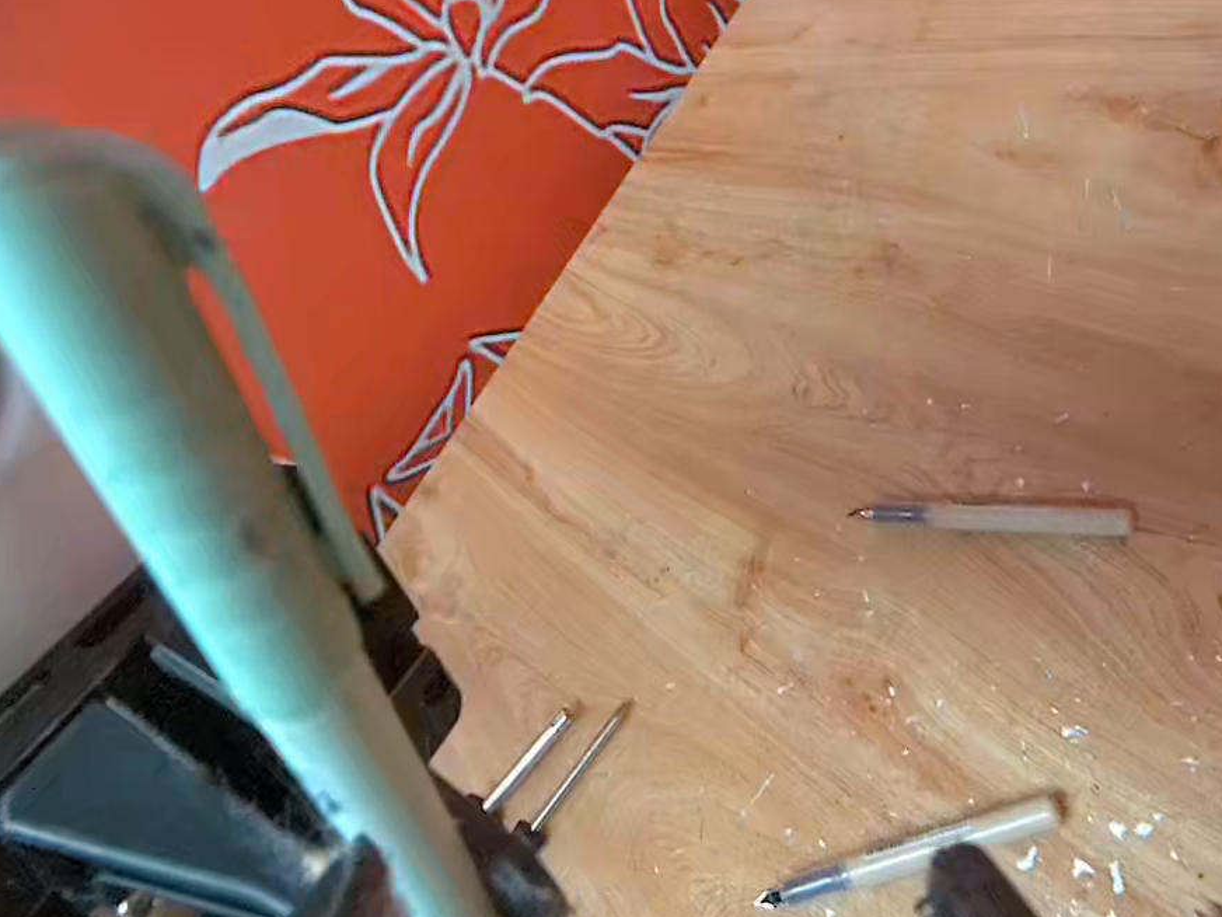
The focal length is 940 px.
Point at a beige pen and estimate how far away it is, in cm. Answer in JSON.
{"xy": [1019, 819], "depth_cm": 32.6}
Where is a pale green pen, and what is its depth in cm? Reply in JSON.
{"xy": [76, 234], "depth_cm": 6.6}
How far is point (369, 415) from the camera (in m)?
0.73
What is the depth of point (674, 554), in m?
0.51
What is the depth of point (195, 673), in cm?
15.6
